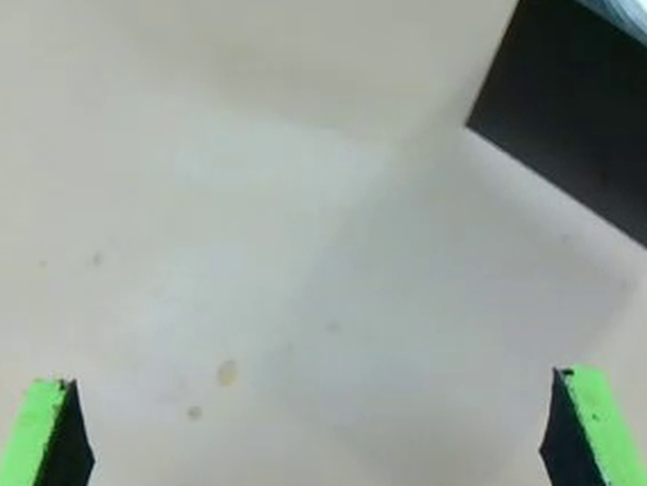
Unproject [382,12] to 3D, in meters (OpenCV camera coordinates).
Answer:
(0.029, -0.111, 0.391)

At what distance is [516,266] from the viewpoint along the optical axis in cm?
36.6

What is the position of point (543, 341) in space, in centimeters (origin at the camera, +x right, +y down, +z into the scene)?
(9.8, 4.4, 35.9)

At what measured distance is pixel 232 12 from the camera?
391 mm

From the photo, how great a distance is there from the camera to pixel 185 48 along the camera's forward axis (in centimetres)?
38.8

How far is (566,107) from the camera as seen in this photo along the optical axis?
30.1 cm

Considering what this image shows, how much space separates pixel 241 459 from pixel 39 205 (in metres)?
0.15

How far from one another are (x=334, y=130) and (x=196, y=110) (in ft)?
0.21

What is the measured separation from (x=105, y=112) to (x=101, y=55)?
30 mm

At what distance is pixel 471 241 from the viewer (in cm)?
36.8

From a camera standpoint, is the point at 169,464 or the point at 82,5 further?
the point at 82,5

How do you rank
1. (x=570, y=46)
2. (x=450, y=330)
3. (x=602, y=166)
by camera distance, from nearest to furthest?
(x=570, y=46) → (x=602, y=166) → (x=450, y=330)

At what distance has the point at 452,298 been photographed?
1.191 ft

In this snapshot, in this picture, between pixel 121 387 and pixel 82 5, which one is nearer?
pixel 121 387

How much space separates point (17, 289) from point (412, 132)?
7.74 inches

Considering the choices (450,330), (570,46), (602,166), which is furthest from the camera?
(450,330)

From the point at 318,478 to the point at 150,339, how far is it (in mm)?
95

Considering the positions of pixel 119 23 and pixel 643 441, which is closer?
pixel 643 441

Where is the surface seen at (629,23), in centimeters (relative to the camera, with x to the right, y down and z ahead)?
(10.4, -7.2, 25.8)

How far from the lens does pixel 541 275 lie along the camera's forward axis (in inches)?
14.35

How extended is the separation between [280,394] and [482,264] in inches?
4.16

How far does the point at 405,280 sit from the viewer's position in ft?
1.20

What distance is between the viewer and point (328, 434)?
35.1 cm
